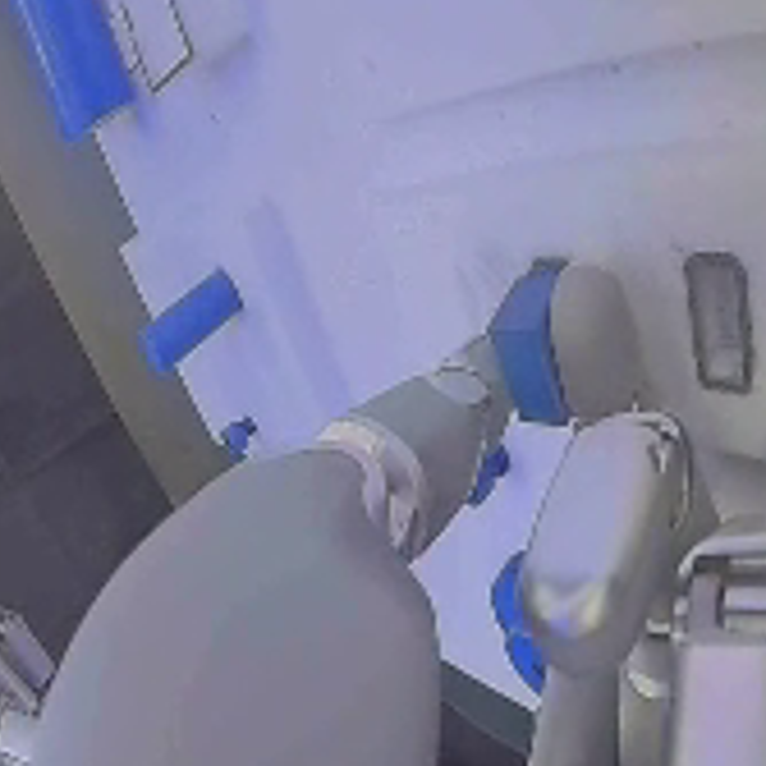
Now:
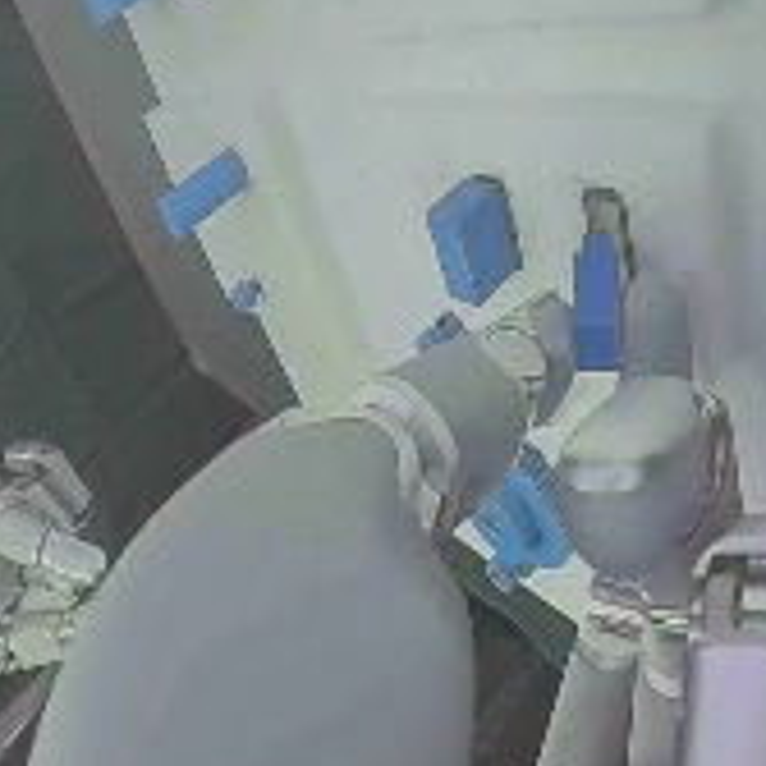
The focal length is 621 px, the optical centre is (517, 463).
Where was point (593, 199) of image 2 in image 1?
[699, 268]
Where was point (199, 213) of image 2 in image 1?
[182, 348]
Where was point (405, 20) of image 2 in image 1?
[448, 79]
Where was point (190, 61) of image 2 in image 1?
[170, 178]
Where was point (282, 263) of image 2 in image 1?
[280, 397]
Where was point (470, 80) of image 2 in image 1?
[528, 147]
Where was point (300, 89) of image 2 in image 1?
[303, 190]
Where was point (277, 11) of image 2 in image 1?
[275, 99]
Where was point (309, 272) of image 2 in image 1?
[315, 405]
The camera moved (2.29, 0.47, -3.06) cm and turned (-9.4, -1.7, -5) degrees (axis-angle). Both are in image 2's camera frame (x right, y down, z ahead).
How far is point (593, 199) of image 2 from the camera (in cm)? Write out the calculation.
Match in image 1: (699, 268)
Lens distortion: too large to triangulate
Estimated depth ≈ 13.1 cm
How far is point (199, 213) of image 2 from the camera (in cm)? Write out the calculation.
Match in image 1: (182, 348)
Lens distortion: too large to triangulate
Estimated depth ≈ 23.0 cm
